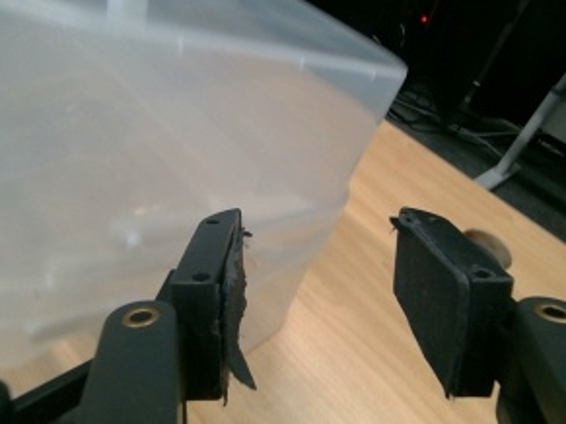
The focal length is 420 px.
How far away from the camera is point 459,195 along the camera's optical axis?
0.44m

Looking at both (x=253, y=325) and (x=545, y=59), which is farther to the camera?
(x=545, y=59)

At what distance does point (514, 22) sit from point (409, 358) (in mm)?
1841

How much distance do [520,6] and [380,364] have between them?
71.24 inches

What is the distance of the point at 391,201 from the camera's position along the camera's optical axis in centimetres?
41.0

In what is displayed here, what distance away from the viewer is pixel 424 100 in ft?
6.63

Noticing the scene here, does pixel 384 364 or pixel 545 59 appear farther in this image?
pixel 545 59

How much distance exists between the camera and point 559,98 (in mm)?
1420

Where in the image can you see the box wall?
[70,174]

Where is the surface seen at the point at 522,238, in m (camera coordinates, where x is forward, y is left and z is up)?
(0.408, -0.232, -0.026)

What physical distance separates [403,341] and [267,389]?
0.11 m

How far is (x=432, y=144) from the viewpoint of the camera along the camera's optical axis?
176.8cm

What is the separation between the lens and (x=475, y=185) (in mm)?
455

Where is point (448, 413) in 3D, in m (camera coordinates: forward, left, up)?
(0.267, -0.105, -0.128)

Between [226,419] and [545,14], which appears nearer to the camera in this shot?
[226,419]

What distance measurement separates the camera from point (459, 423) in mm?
264

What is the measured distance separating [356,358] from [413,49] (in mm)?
1954

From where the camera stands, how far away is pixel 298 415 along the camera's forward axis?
0.25 m
